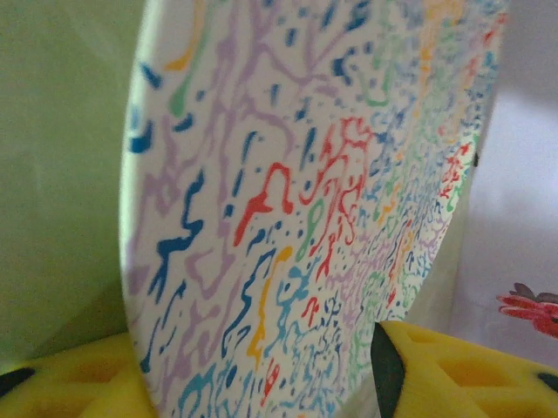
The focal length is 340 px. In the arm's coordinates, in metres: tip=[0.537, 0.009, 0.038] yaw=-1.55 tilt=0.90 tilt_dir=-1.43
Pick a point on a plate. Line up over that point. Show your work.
Plate: at (301, 137)
Going straight down, the gripper lands at: (263, 304)
Gap right in the picture ≈ 0.014 m
Gap up in the picture ≈ 0.047 m
Picture right, in the arm's axes = (cos(yaw), sin(yaw)) = (cos(-1.55), sin(-1.55)) = (0.021, -1.000)
Picture up, in the arm's axes = (-sin(yaw), cos(yaw)) = (1.000, 0.021)
Move = gap right × picture right + gap up × picture up = 0.014 × (0.021, -1.000) + 0.047 × (1.000, 0.021) = (0.047, -0.013) m
Target = tip + move = (0.537, 0.009) + (0.047, -0.013) = (0.584, -0.004) m
Length of the move = √(0.047² + (-0.013)²) = 0.049 m
Lined up to begin with (within 0.02 m)? 0.049 ≥ 0.02, so no
